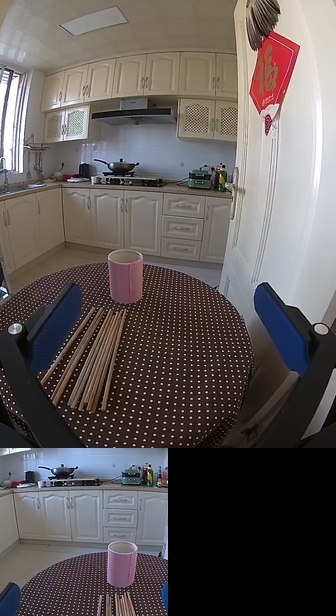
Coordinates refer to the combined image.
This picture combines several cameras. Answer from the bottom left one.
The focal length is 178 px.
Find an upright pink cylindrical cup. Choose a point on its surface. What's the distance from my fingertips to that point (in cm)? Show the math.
Where the fingertips would meet: pixel (92, 580), depth ≈ 13.1 cm
Upright pink cylindrical cup: pixel (121, 567), depth ≈ 44.9 cm
Ahead = object depth − fingertip depth = 44.9 − 13.1 = 31.8 cm
Right of the fingertips ≈ 7.5 cm
Down from the fingertips ≈ 5.2 cm
Straight-line distance = √(ahead² + right² + down²) = √(31.8² + 7.5² + 5.2²) = 33.1 cm
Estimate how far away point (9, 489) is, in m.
2.223
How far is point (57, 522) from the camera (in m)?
2.194
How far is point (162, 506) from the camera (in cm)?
188.6
